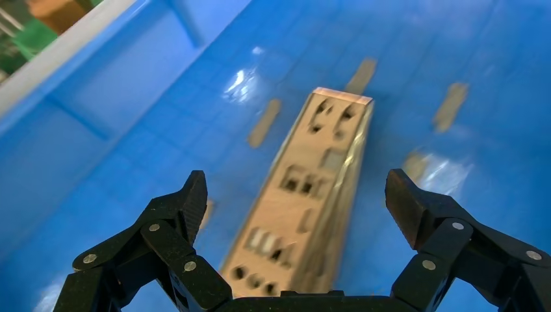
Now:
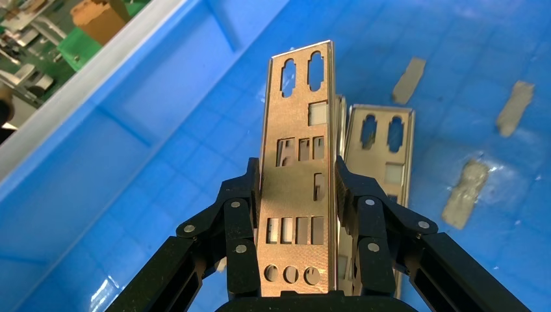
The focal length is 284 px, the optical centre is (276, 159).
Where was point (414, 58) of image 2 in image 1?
[365, 60]
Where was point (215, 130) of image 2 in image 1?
[175, 124]
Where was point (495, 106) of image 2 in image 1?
[434, 104]
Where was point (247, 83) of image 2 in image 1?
[208, 79]
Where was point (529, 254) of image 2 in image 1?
hidden
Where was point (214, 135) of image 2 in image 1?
[174, 129]
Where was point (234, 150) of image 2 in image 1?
[194, 144]
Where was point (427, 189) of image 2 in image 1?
[373, 180]
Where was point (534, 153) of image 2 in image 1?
[465, 147]
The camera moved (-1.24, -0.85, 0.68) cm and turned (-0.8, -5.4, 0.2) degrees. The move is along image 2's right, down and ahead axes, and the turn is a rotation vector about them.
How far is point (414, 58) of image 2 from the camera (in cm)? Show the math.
Match in image 1: (365, 60)
Lens distortion: small
With the camera's turn undone = (365, 60) rotated by (0.8, 5.4, -0.2) degrees = (396, 52)
Parallax in x = 396 - 414 = -18 px
Pixels from centre = 396 - 276 = 120 px
Depth = (focal length * move right - pixels from centre * move ahead) / parallax = (284 * (-1.24) - 120 * 0.68) / (-18) = (-352.16 - 81.6) / (-18) = -433.76 / (-18) = 24.1 cm
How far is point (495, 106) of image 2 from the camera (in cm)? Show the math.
Match in image 1: (434, 104)
Lens distortion: small
With the camera's turn undone = (434, 104) rotated by (0.8, 5.4, -0.2) degrees = (471, 96)
Parallax in x = 471 - 495 = -24 px
Pixels from centre = 471 - 276 = 195 px
Depth = (focal length * move right - pixels from centre * move ahead) / parallax = (284 * (-1.24) - 195 * 0.68) / (-24) = (-352.16 - 132.6) / (-24) = -484.76 / (-24) = 20.2 cm
